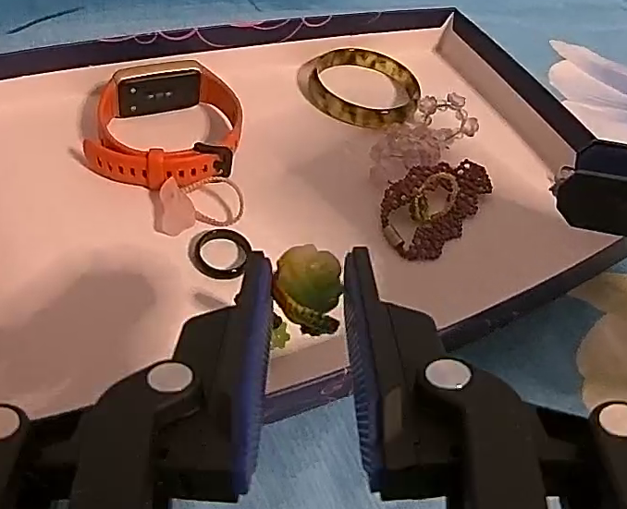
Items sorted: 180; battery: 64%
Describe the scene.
A shallow, pale-lined tray with a dark rim holds an orange-strapped watch and several rings and pieces of jewellery. It rests on a blue cloth with a floral print. A black gripper reaches in from the bottom, with its two fingers on either side of a green flower-like piece.
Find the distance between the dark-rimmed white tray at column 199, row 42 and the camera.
10.5 in
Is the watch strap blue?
No, the watch strap is orange.
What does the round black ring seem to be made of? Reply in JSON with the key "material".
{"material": "smooth, shiny material, possibly stone, glass or plastic"}
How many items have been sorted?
180 items have been sorted.
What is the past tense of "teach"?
Taught
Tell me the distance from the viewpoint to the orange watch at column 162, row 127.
10.0 in
